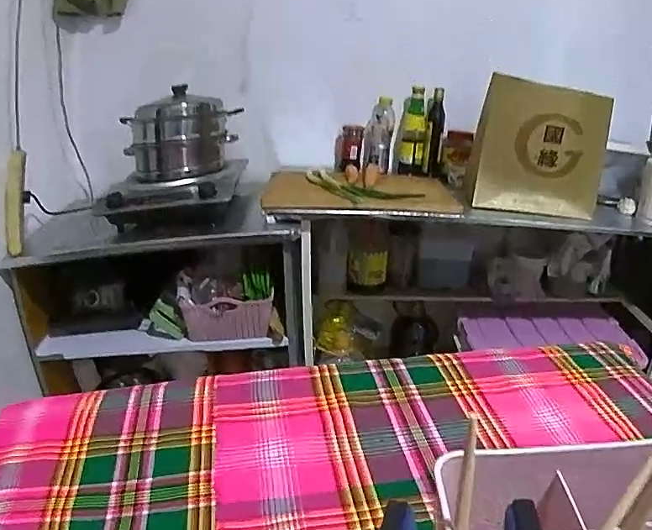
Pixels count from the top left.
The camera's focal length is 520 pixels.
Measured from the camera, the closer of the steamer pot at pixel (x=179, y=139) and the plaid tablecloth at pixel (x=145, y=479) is the plaid tablecloth.
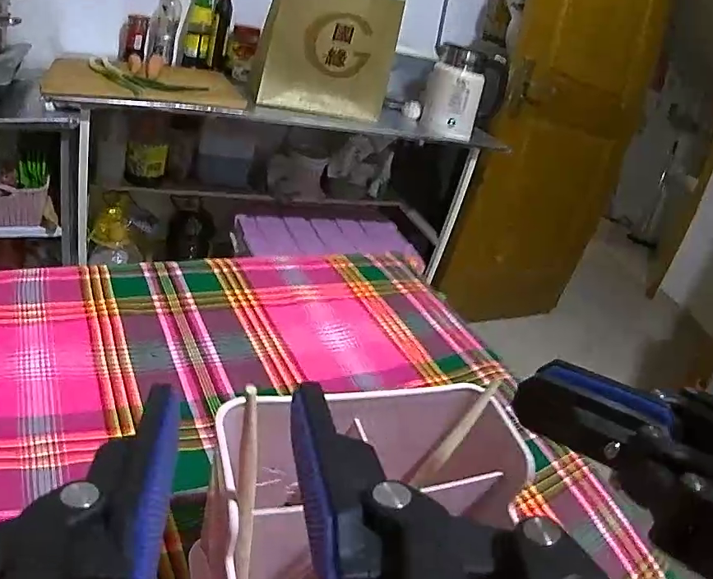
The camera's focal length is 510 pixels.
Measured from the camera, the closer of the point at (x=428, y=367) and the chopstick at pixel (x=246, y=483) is the chopstick at pixel (x=246, y=483).
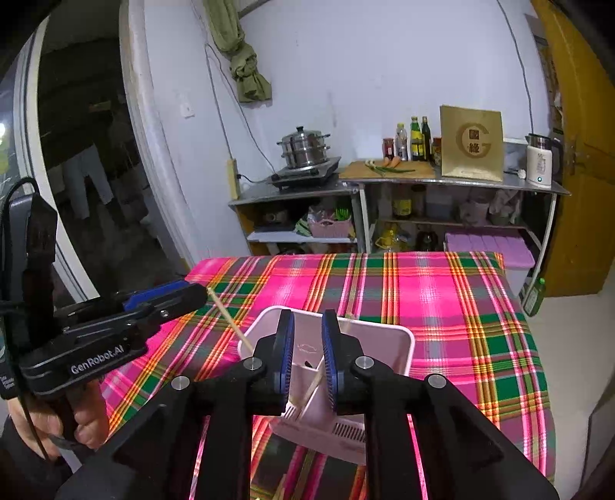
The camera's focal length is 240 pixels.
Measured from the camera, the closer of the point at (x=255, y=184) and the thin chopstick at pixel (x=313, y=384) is the thin chopstick at pixel (x=313, y=384).
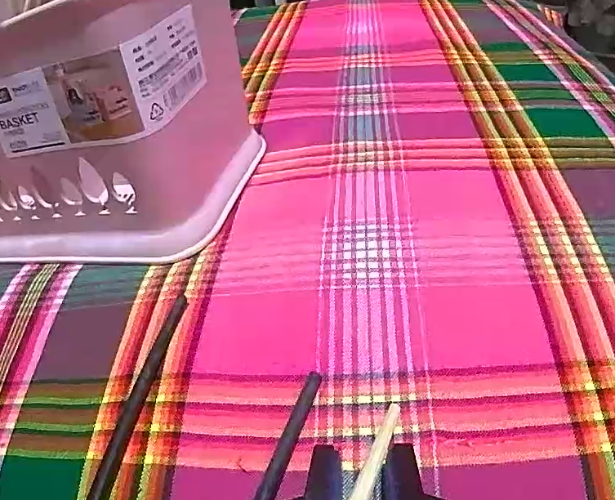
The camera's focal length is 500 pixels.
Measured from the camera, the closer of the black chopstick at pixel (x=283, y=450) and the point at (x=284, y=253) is the black chopstick at pixel (x=283, y=450).
